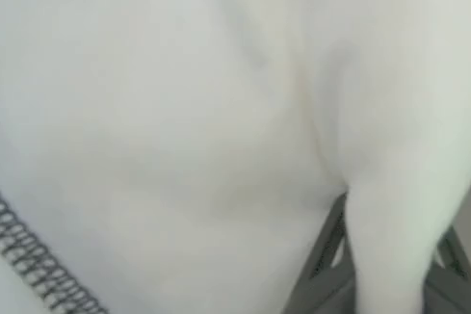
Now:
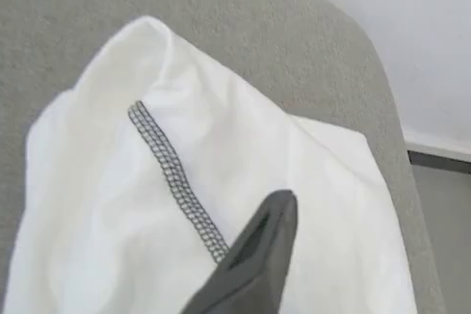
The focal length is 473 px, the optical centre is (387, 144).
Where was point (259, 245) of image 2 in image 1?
on the gripper
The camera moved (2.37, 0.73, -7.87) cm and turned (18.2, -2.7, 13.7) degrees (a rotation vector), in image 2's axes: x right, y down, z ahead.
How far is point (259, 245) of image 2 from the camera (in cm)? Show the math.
In image 1: it moves with the camera, so can't triangulate
Depth by eye ≈ 8.9 cm
